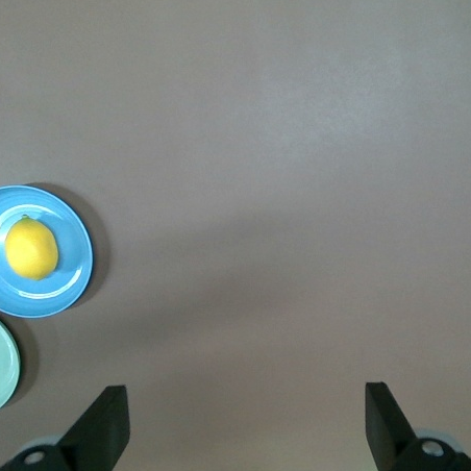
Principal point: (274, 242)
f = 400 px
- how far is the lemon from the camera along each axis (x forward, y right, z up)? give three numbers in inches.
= [21.5, -12.9, -0.6]
